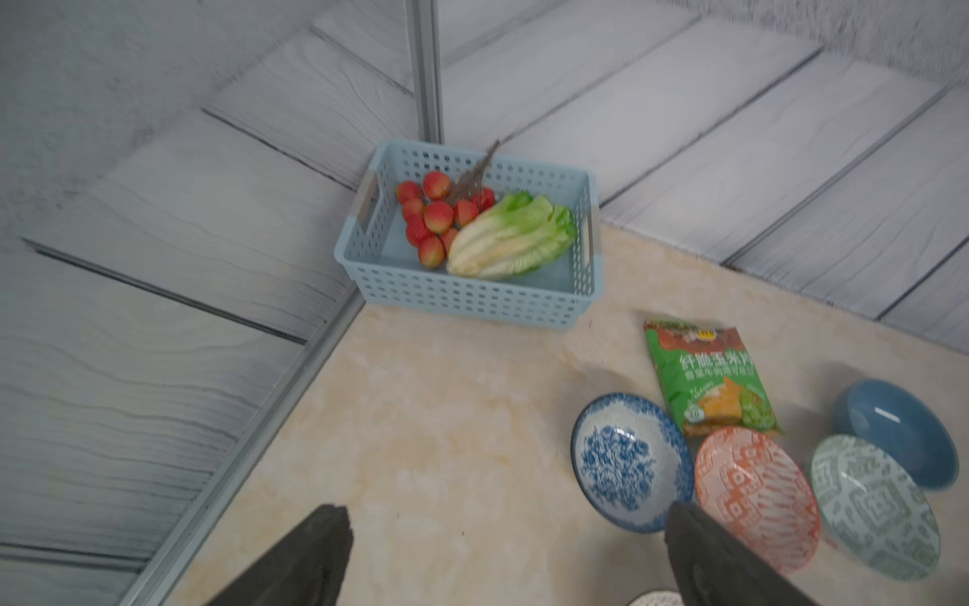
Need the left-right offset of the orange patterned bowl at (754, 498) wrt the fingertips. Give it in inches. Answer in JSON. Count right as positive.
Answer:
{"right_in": 10.6}
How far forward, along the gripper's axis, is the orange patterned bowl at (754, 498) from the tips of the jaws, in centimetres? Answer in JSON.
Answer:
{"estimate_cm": 16.8}
